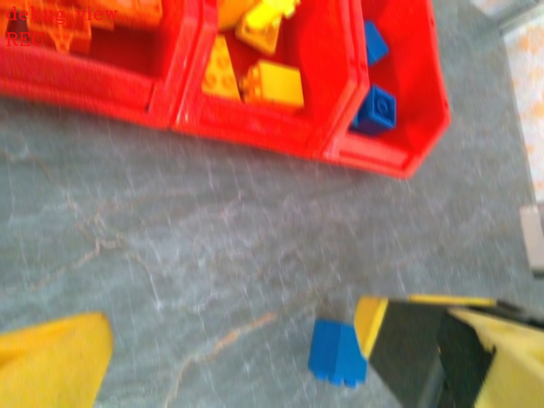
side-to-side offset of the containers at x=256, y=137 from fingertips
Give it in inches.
Left: 0.5 inches.
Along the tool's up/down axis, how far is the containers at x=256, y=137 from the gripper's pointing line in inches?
Up: 0.4 inches.
